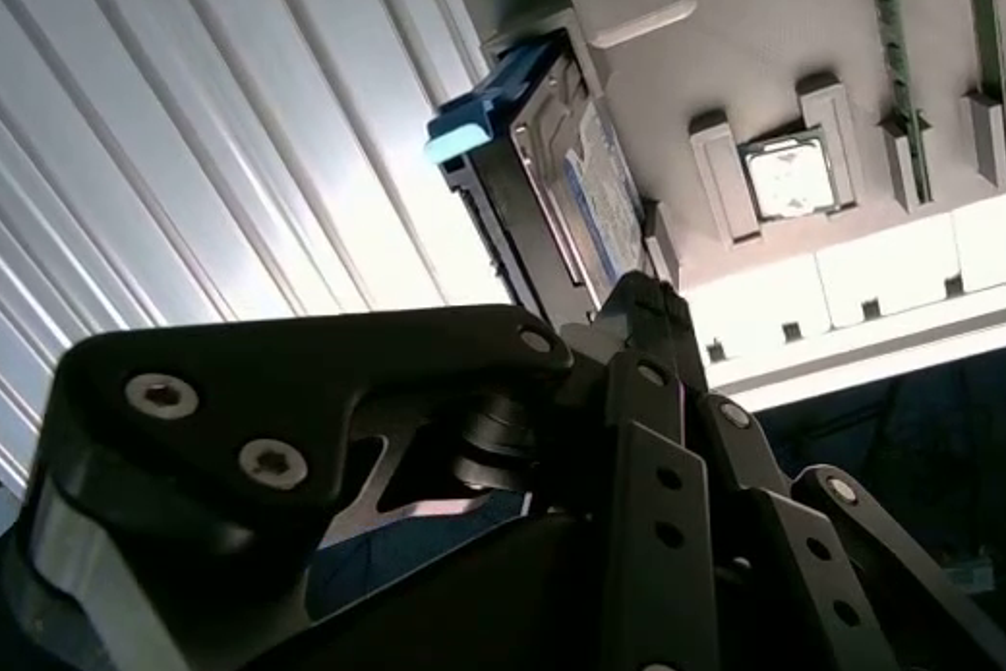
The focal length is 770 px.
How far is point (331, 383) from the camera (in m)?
0.088
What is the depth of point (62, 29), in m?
0.333
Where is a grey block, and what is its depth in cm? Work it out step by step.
Location: (714, 151)
Endpoints: (704, 118), (742, 241)
Size in the image = sqrt((742 - 704)**2 + (241 - 118)**2) = 129 px
Actual size ~ 5.7 cm
Depth = focal length * actual size / size in the image = 770 * 5.7 / 129 = 34.0 cm
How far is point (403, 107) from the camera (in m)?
0.342
